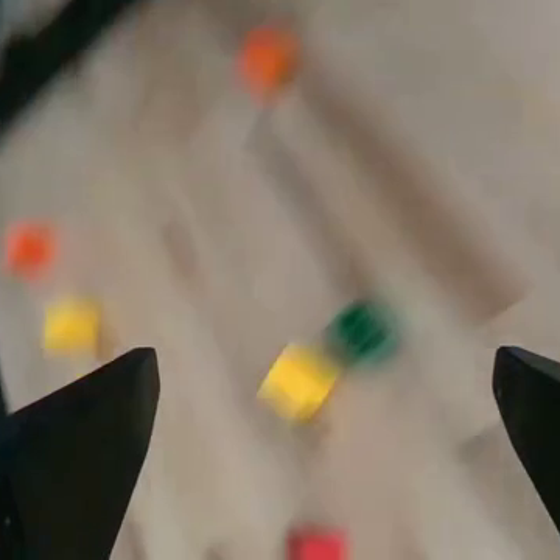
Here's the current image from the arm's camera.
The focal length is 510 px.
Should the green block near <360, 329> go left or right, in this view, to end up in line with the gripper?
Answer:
Left
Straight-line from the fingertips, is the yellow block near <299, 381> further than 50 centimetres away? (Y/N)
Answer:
N
